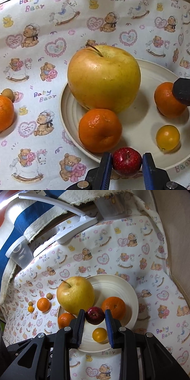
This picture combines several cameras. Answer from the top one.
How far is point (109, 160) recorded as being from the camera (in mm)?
97

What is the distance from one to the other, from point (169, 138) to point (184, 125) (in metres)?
0.054

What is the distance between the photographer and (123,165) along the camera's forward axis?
10.2 cm

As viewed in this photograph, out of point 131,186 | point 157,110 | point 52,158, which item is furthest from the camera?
point 157,110

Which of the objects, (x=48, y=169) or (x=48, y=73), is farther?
(x=48, y=73)

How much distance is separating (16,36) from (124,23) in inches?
7.10

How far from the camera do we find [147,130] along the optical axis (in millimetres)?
175

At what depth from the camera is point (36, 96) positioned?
227 millimetres

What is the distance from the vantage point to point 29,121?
0.633ft

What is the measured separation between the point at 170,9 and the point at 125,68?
20.9 centimetres

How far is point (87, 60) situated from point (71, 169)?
0.384 ft

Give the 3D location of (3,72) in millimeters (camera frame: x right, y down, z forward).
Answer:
(-157, -43, 219)

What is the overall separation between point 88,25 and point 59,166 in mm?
209

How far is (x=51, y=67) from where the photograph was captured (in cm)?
24.7

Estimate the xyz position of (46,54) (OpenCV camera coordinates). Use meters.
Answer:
(-0.082, -0.068, 0.233)

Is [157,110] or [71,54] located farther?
[71,54]

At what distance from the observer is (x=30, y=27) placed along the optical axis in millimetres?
194

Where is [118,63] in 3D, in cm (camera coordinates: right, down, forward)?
(2.4, -3.3, 15.1)

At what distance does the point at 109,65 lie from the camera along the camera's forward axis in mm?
148

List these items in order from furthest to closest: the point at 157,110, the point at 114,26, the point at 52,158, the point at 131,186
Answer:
the point at 114,26 > the point at 157,110 > the point at 52,158 > the point at 131,186

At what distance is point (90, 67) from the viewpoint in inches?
5.90

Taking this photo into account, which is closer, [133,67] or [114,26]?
[133,67]

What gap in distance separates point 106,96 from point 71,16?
0.482ft
